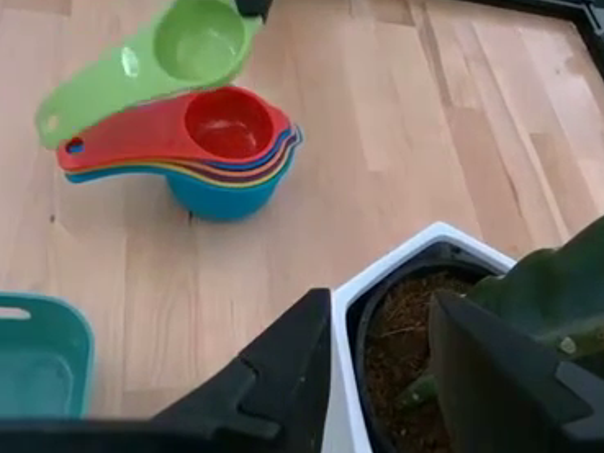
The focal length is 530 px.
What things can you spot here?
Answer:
Measuring cups, a teal container, a potted plant, a wooden table, and black gripper fingers
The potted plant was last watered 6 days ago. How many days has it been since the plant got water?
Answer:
The plant was last watered 6 days ago.
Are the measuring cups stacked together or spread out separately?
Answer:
Most of them are nested in a stack, with the green one held above the rest.
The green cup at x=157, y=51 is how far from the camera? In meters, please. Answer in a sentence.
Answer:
Its depth is about 0.284 metres.
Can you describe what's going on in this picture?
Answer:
A gripper's view of a wooden table shows colorful measuring cups, part of a teal container, and a green plant in a white pot.
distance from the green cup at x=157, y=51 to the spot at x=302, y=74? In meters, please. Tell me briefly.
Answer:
Roughly 0.212 metres.
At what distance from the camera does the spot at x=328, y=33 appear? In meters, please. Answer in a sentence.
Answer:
The camera is 0.512 metres from the spot at x=328, y=33.
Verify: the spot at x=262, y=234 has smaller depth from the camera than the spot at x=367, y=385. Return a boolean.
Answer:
False
